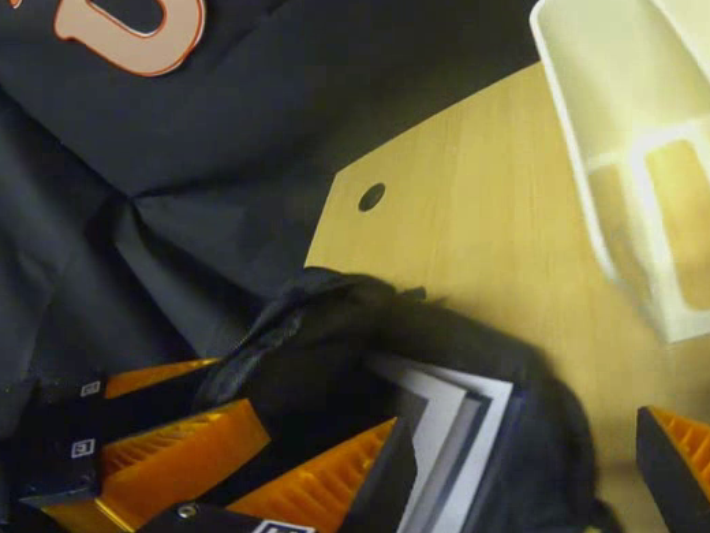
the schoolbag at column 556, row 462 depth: 23.3 cm.
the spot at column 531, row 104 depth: 45.3 cm.
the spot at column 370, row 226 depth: 58.4 cm.
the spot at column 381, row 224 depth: 56.6 cm.
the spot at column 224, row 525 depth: 8.2 cm.
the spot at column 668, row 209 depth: 26.2 cm.
